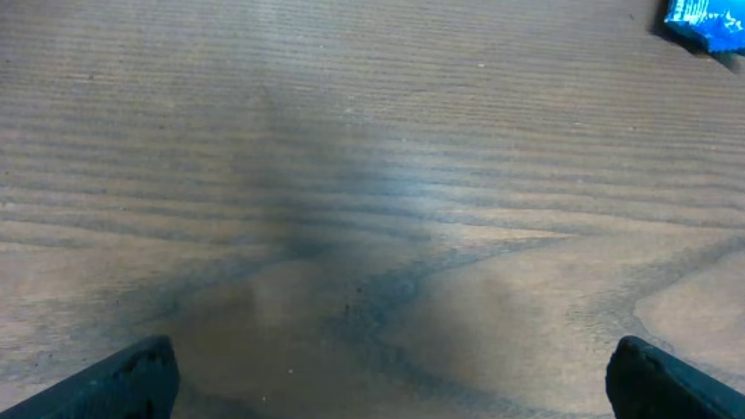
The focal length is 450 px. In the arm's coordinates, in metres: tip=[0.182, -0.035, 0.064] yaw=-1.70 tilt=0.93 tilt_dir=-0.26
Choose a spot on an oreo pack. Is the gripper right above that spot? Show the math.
Oreo pack: pixel (716, 9)
Where the gripper would land: (348, 389)
Offset right in the picture: about 0.202 m
Offset up in the picture: about 0.207 m
Picture right, in the arm's axes = (cos(yaw), sin(yaw)) = (cos(-1.70), sin(-1.70)) = (-0.129, -0.992)
Picture up, in the arm's axes = (-sin(yaw), cos(yaw)) = (0.992, -0.129)
Move = offset right * picture right + offset up * picture up = 0.202 * (-0.129, -0.992) + 0.207 * (0.992, -0.129) = (0.179, -0.227) m
Goal = tip + move = (0.182, -0.035) + (0.179, -0.227) = (0.361, -0.262) m
Length of the move = sqrt(0.179^2 + (-0.227)^2) = 0.289 m
Lined up (within 0.02 m)? 0.289 >= 0.02, so no
